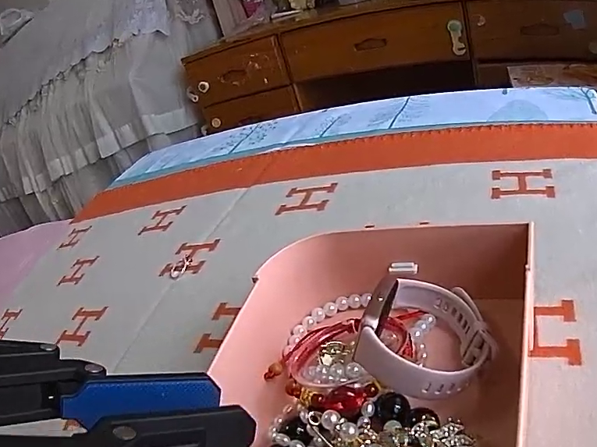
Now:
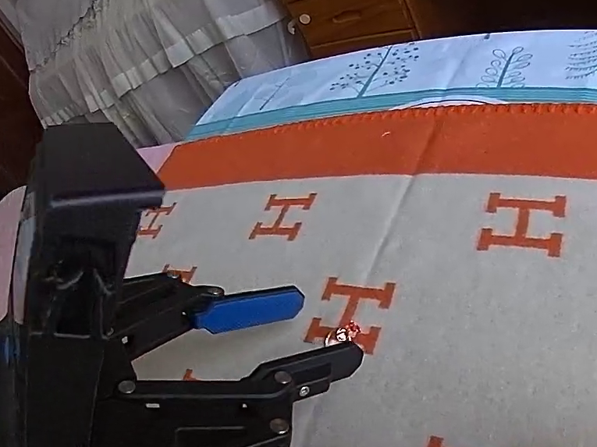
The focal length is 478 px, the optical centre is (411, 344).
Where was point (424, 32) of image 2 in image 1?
hidden
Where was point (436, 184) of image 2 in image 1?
[261, 189]
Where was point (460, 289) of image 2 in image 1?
[258, 234]
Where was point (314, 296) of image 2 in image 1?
[171, 254]
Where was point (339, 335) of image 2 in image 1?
[180, 268]
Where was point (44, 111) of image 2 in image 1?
out of view
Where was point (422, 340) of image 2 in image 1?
[228, 261]
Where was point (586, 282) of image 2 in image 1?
[336, 218]
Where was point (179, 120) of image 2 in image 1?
hidden
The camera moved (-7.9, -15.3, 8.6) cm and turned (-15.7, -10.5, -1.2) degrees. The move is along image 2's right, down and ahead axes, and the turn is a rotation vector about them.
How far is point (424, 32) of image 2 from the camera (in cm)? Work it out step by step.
In image 1: hidden, so can't triangulate
Depth ≈ 100.4 cm
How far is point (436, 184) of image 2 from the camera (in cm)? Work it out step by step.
In image 1: (261, 189)
Lens distortion: too large to triangulate
Depth ≈ 28.9 cm
